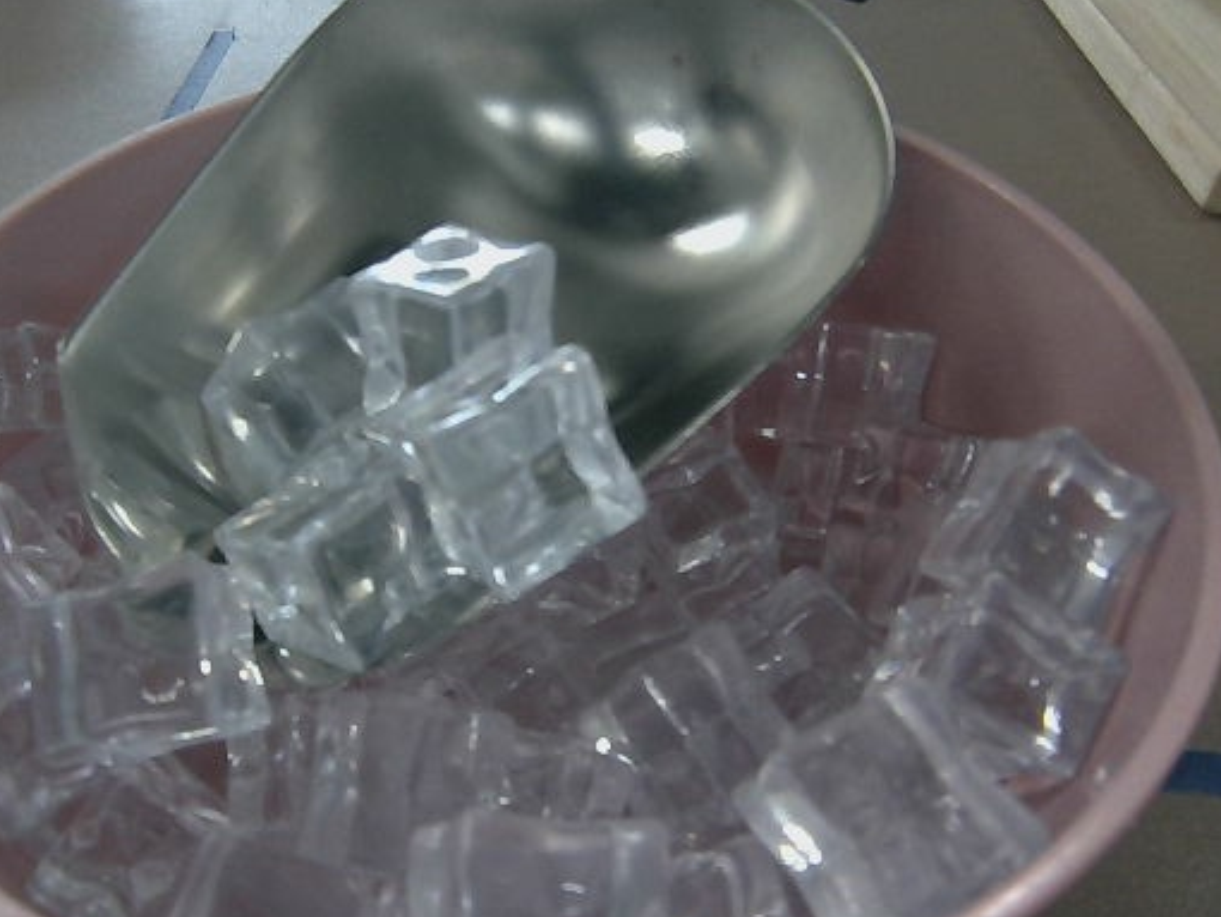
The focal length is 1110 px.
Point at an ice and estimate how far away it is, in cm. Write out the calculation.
Pixel: (15, 384)
Edge pixels: (13, 327), (18, 430)
Size in pixels = sqrt((18 - 13)^2 + (430 - 327)^2) = 103 px
Real size ≈ 1.9 cm
Depth = focal length * real size / size in pixels = 1110 * 1.9 / 103 = 20.5 cm
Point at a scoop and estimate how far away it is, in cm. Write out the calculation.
Pixel: (621, 96)
Edge pixels: (113, 285), (891, 134)
Size in pixels = sqrt((891 - 113)^2 + (285 - 134)^2) = 793 px
Real size ≈ 13.1 cm
Depth = focal length * real size / size in pixels = 1110 * 13.1 / 793 = 18.3 cm
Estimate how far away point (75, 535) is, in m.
0.188
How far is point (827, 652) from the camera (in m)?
0.184
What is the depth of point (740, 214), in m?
0.192
